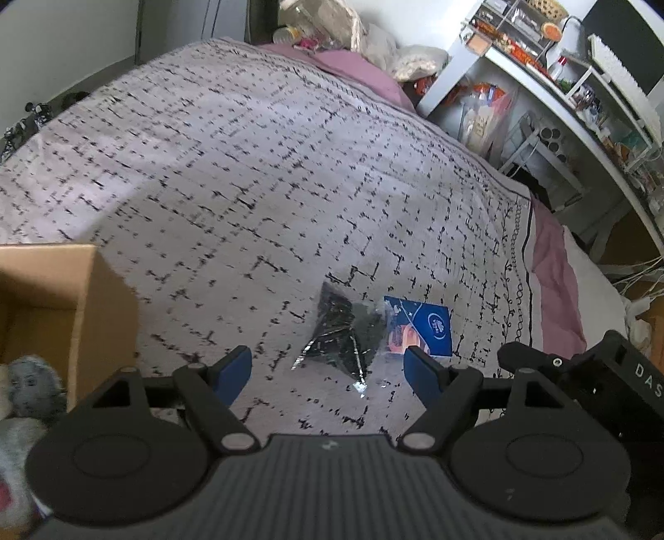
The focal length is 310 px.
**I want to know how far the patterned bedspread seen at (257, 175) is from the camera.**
It's 12.6 in away.

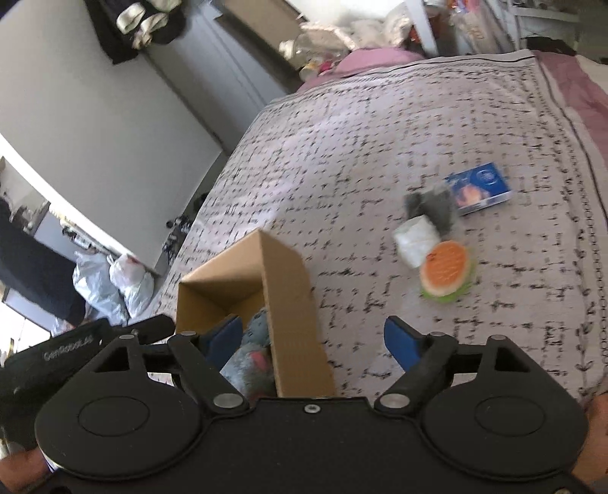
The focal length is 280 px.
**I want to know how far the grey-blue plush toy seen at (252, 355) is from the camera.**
It's 10.8 in away.

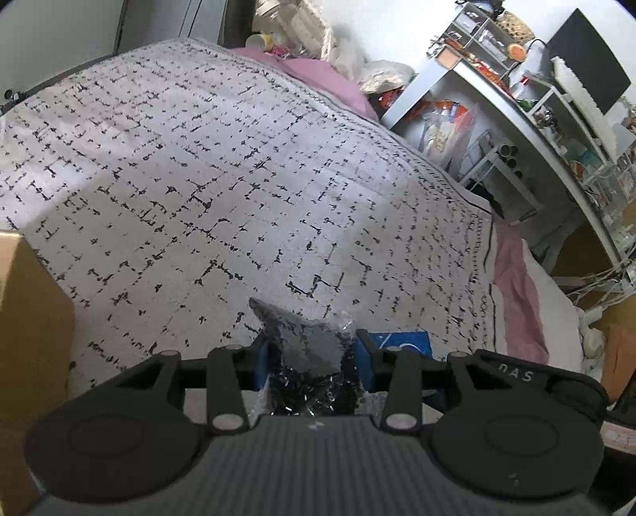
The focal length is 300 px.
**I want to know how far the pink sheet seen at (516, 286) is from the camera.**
It's 16.6 in away.

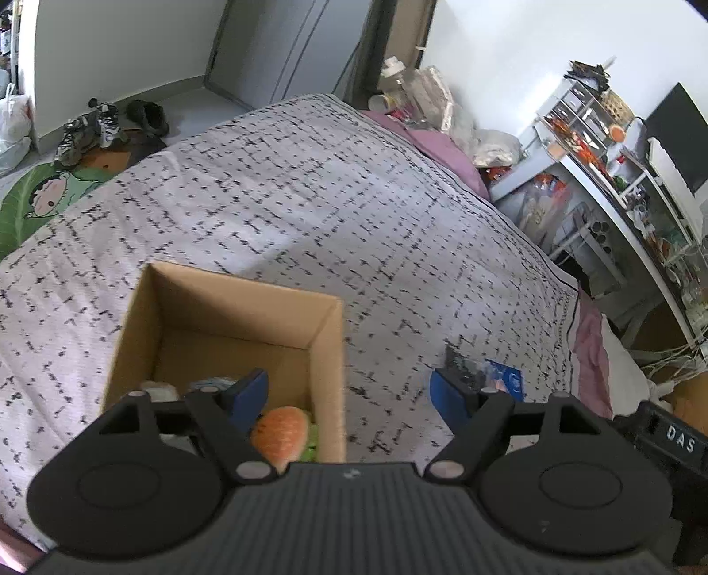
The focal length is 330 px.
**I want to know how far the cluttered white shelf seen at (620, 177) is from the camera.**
It's 29.2 in away.

